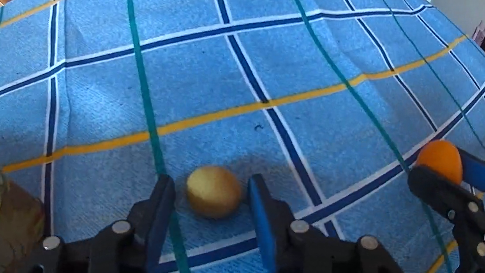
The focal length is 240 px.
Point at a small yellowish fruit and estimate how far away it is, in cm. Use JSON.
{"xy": [213, 196], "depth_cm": 10.6}
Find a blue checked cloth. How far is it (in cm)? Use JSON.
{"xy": [256, 74], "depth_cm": 17.5}
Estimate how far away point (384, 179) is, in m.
0.121
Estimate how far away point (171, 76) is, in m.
0.169
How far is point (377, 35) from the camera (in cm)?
20.1
